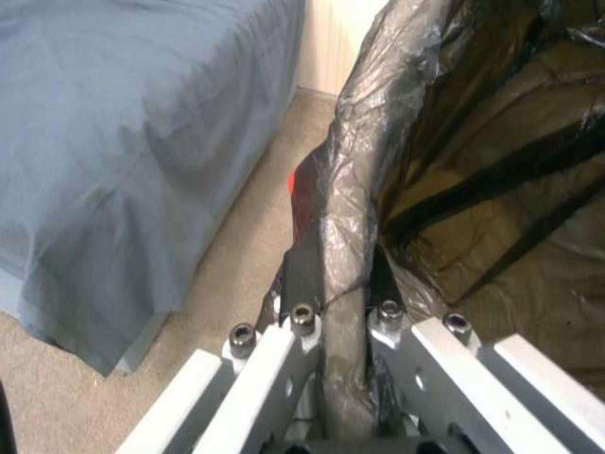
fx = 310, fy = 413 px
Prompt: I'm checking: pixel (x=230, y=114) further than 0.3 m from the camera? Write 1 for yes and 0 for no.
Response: 1

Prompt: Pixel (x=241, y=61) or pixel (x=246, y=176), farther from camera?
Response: pixel (x=246, y=176)

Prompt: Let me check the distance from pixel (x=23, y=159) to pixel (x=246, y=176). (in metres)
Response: 0.309 m

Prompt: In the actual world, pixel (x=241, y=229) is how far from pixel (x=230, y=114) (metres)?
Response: 0.236 m

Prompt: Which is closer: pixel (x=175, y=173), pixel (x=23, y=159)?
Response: pixel (x=23, y=159)

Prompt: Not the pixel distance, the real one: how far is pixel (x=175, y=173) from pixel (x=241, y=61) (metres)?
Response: 0.185 m

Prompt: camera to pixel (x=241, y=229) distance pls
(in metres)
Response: 0.651 m

